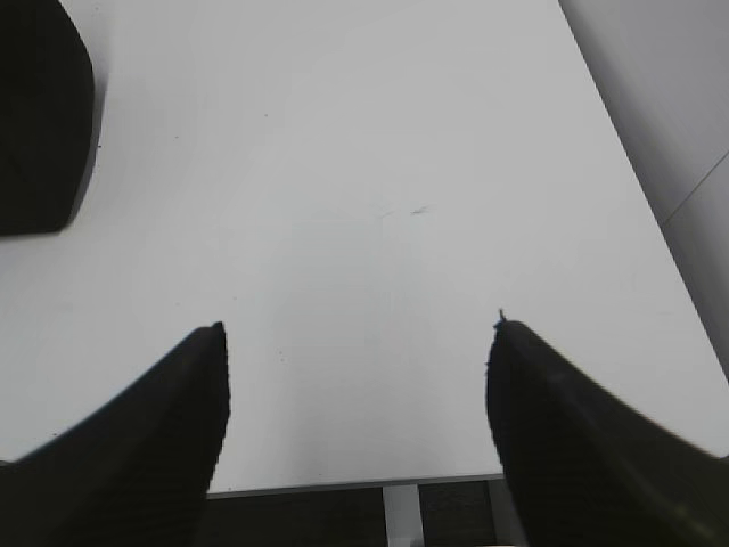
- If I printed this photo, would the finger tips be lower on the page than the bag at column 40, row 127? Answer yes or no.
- yes
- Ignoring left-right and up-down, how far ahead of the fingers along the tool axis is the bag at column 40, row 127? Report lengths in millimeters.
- 245mm
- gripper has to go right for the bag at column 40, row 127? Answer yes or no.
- no
